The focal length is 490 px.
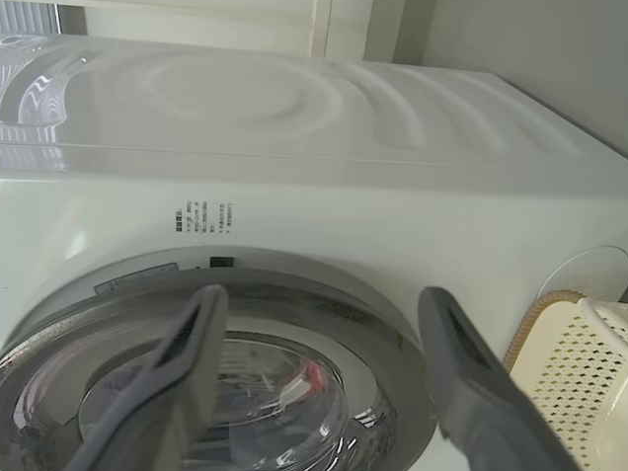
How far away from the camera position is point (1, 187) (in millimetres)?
335

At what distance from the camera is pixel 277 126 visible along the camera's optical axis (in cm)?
44.4

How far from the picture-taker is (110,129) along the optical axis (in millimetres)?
401

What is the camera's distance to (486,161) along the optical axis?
1.448 ft

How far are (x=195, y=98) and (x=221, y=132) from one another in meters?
0.076

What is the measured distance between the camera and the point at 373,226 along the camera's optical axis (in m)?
0.414

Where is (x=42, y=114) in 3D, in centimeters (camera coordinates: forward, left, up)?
(40.4, 23.1, 10.4)

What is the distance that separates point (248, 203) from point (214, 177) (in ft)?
0.112

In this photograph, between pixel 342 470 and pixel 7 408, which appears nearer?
pixel 7 408

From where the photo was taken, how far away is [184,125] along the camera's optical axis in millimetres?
426

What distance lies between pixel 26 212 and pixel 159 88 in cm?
19.3

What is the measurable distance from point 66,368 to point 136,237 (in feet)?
0.457

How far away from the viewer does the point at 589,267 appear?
1.543 ft

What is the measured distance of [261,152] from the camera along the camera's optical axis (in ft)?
1.331

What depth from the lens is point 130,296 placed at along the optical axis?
374 millimetres

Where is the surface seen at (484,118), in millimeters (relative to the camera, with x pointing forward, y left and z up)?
(513, -181, 124)

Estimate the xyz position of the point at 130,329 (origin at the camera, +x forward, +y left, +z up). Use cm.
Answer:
(40.3, 15.3, -7.9)

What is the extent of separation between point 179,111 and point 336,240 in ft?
0.625

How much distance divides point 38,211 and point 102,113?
0.115 m

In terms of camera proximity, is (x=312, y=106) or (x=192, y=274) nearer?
(x=192, y=274)
